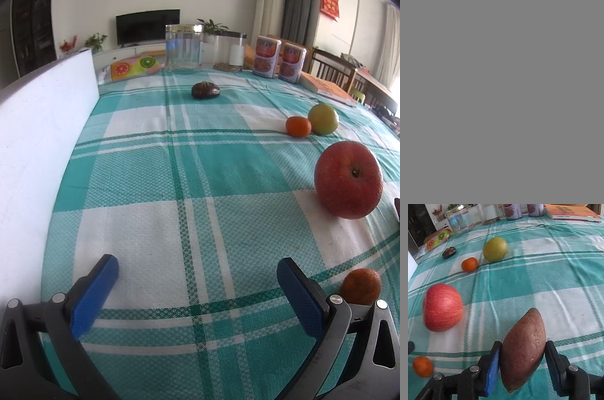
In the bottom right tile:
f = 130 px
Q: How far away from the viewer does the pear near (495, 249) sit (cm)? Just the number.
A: 22.1
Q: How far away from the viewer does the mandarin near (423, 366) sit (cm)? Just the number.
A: 12.6
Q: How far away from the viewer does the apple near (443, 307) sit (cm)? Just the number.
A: 15.1
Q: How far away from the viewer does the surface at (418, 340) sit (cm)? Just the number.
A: 18.5
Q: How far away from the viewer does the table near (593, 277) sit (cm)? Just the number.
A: 17.1
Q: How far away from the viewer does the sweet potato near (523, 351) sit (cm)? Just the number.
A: 9.2
